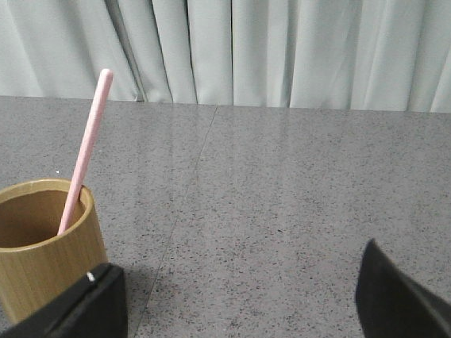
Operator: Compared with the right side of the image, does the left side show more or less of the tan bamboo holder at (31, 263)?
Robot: more
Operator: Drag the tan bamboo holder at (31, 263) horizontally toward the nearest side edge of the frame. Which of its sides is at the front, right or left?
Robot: left
